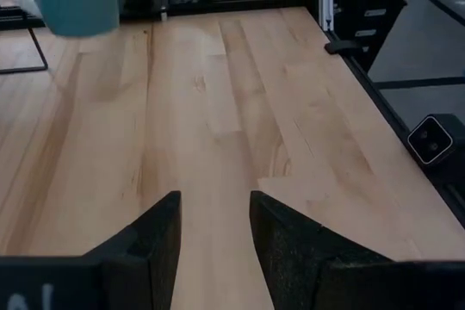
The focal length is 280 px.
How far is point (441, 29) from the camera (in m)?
2.107
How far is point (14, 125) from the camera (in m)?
0.407
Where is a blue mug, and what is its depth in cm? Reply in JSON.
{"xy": [75, 17], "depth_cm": 28.1}
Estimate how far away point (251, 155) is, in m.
0.354
